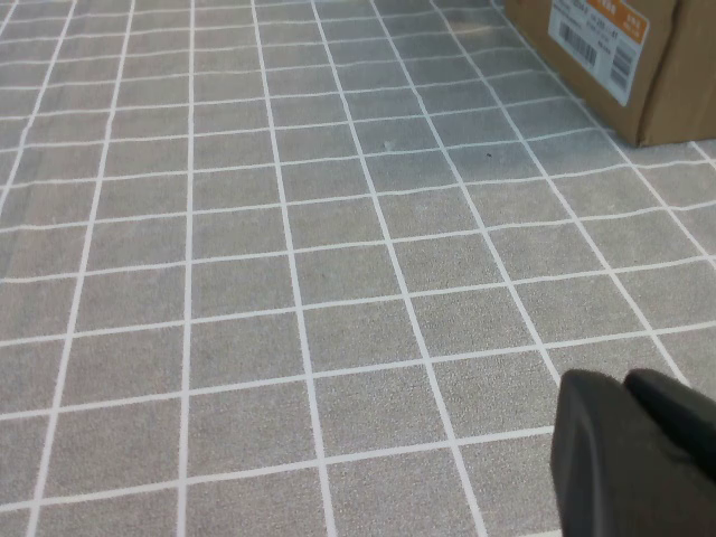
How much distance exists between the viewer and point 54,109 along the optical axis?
43.5cm

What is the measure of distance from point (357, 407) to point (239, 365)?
0.05 metres

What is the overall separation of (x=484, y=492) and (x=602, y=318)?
10.5 cm

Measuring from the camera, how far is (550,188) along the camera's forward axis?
37.0 cm

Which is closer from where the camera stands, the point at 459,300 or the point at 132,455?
the point at 132,455

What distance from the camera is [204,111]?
1.420 ft

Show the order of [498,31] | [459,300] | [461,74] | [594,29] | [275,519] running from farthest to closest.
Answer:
[498,31], [461,74], [594,29], [459,300], [275,519]

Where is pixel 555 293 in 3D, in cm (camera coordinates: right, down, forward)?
(9.2, 0.4, 31.1)

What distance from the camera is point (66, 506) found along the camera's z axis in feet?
0.77

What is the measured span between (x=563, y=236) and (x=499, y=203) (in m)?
0.04

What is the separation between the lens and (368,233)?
1.125 feet

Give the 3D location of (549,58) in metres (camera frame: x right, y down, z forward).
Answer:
(0.133, -0.154, 0.465)

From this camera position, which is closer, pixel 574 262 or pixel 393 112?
pixel 574 262

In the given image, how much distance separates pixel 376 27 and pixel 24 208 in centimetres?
29.7

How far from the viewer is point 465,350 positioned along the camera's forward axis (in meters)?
0.29

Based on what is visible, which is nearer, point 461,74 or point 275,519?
point 275,519

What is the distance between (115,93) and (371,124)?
173mm

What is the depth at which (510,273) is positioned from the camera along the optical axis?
12.63 inches

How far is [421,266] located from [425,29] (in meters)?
0.27

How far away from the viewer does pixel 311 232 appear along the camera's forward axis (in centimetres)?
34.4

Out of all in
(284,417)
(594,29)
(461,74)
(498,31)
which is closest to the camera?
(284,417)

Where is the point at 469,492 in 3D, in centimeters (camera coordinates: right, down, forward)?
(4.0, 7.3, 23.9)

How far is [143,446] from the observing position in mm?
253
